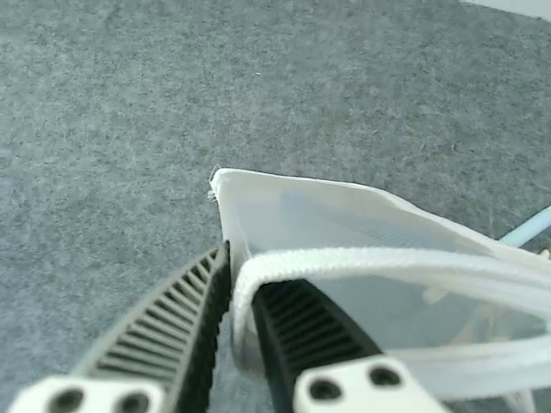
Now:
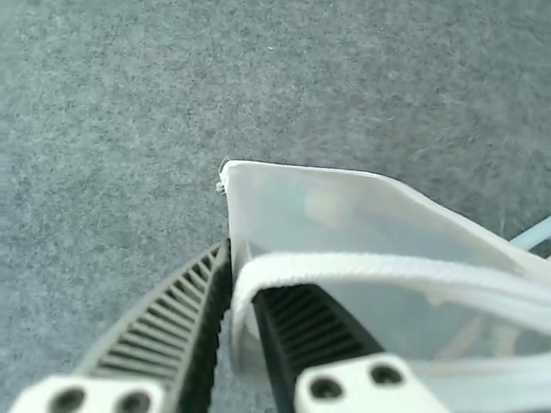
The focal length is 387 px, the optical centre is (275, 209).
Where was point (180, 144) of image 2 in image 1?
[175, 162]
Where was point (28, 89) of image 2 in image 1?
[32, 118]
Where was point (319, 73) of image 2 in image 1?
[304, 94]
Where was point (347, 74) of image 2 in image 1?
[330, 93]
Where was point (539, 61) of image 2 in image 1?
[511, 74]
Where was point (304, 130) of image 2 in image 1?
[293, 145]
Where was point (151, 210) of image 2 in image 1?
[146, 225]
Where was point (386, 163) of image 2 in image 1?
[372, 171]
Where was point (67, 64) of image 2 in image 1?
[69, 96]
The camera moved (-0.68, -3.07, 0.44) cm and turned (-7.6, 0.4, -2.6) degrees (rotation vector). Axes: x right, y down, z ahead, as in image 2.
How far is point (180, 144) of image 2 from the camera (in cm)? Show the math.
Match in image 1: (175, 162)
Lens distortion: small
Corrected for the turn = (175, 162) rotated by (7.6, -0.4, 2.6) degrees = (173, 104)
Disparity in y = 104 - 144 = -40 px
Pixels from centre = 104 - 209 = -105 px
Depth = (focal length · move down - pixels from centre · move ahead) / disparity = (387 · (-3.07) - (-105) · 0.44) / (-40) = (-1188.09 - (-46.2)) / (-40) = -1141.89 / (-40) = 28.5 cm
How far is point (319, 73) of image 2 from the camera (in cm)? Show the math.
Match in image 1: (304, 94)
Lens distortion: small
Corrected for the turn = (304, 94) rotated by (7.6, -0.4, 2.6) degrees = (309, 37)
Disparity in y = 37 - 73 = -36 px
Pixels from centre = 37 - 209 = -172 px
Depth = (focal length · move down - pixels from centre · move ahead) / disparity = (387 · (-3.07) - (-172) · 0.44) / (-36) = (-1188.09 - (-75.68)) / (-36) = -1112.41 / (-36) = 30.9 cm
